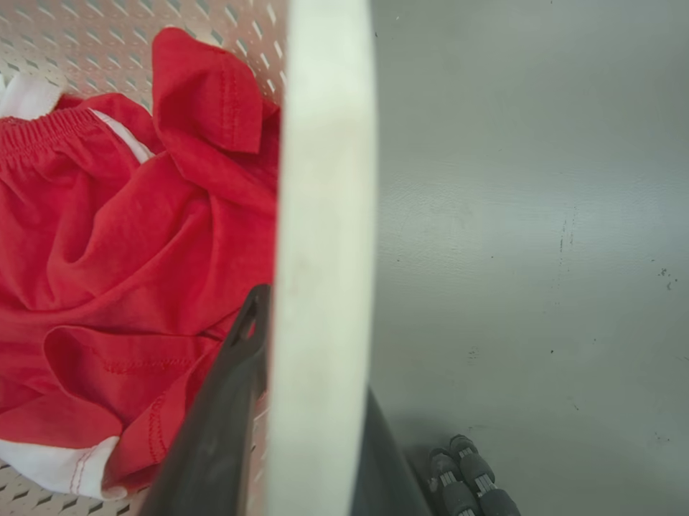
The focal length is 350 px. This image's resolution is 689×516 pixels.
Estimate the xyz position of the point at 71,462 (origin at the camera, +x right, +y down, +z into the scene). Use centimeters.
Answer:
(-11.3, 8.5, 12.4)

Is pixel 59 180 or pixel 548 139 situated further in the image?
pixel 548 139

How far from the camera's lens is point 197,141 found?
13.7cm

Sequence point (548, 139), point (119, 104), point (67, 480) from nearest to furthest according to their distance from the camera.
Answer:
1. point (67, 480)
2. point (119, 104)
3. point (548, 139)

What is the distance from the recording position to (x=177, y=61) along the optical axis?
12.5 cm

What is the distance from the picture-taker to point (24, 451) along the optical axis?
12.5 cm

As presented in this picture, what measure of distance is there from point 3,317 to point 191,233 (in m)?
0.088

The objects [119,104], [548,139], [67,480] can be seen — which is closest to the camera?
[67,480]

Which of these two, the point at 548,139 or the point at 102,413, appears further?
the point at 548,139

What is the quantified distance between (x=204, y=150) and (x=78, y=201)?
2.32 inches

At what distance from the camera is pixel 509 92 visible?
29.5cm

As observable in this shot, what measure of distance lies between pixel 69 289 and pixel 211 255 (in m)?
0.059

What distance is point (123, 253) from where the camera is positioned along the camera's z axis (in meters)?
0.134

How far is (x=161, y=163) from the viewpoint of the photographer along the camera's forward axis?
0.141 m

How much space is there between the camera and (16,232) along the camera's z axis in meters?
0.128

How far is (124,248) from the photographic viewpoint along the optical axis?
0.134 m

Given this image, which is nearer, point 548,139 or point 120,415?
point 120,415

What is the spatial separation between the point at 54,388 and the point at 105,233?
0.262 feet

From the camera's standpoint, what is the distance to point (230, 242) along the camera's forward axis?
148 millimetres

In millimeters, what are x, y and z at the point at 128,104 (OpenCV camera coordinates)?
(-99, -72, 156)

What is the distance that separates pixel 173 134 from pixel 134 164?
1.13 inches

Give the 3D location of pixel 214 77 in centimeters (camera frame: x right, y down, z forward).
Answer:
(-4.8, -6.7, 13.0)
